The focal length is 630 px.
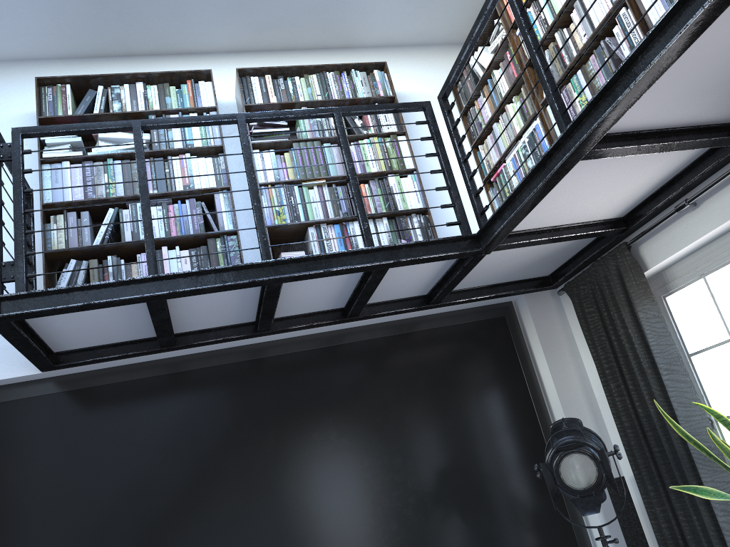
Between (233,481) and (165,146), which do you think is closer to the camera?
(233,481)

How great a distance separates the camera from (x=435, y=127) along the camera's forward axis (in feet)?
11.3

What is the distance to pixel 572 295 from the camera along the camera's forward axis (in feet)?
13.0

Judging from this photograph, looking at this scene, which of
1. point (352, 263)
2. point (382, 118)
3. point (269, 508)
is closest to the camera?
point (352, 263)

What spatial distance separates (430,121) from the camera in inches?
136

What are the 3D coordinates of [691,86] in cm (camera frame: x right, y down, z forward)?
(116, -58, 226)

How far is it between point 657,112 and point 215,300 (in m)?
2.17

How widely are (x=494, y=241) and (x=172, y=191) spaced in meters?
1.86

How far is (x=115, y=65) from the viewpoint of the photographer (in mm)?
4261

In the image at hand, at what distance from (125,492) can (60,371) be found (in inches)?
29.2

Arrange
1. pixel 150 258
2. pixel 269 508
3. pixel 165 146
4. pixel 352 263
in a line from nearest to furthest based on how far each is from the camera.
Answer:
pixel 150 258 < pixel 352 263 < pixel 269 508 < pixel 165 146

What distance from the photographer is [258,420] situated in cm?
363

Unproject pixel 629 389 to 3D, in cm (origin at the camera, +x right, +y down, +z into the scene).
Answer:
(145, 78, 347)

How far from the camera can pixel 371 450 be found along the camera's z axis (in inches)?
145

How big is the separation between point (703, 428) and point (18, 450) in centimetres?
348

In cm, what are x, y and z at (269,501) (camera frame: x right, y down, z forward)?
(-52, 139, 347)

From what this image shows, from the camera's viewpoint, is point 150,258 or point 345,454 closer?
point 150,258

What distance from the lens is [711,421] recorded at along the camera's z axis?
3.26 meters

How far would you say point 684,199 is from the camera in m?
3.10

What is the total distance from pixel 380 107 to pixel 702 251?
5.96 feet

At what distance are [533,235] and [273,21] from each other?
7.71ft

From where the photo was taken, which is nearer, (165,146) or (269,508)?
(269,508)

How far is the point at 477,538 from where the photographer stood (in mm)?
3615
